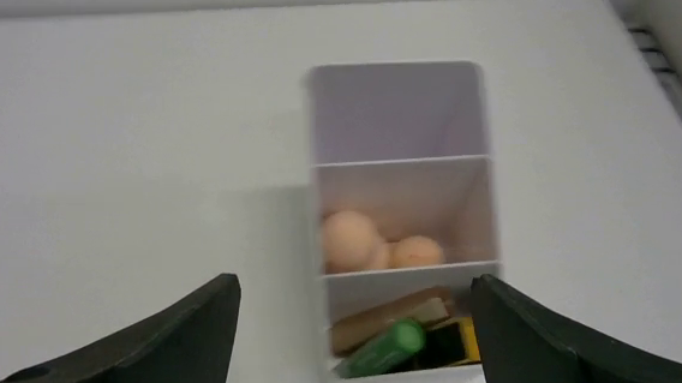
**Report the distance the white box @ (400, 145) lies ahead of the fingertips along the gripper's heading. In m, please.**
0.14 m from the fingertips.

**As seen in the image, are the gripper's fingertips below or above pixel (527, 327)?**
In the image, the gripper's fingertips are above pixel (527, 327).

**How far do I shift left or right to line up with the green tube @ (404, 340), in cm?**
About 2 cm to the right.

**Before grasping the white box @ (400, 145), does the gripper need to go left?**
Nope

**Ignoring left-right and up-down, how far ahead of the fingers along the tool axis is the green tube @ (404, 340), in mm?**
Approx. 25 mm.

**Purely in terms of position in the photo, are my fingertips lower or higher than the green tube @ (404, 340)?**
In the photo, the fingertips appear higher than the green tube @ (404, 340).

